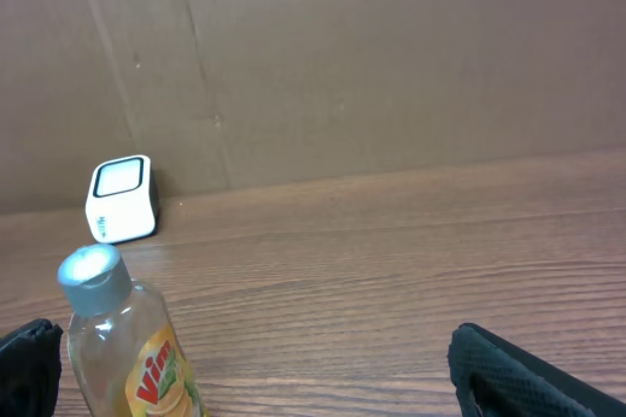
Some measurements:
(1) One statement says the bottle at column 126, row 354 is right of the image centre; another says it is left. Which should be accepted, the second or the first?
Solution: The second
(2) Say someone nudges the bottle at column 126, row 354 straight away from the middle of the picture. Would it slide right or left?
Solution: Left
